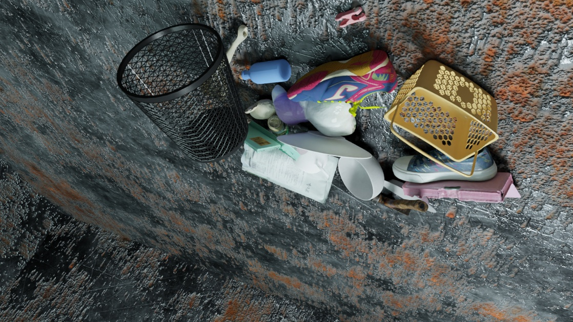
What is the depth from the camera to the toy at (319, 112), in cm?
107.4
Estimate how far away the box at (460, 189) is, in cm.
109.9
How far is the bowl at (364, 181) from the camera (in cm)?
121.0
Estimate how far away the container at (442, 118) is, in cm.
87.6
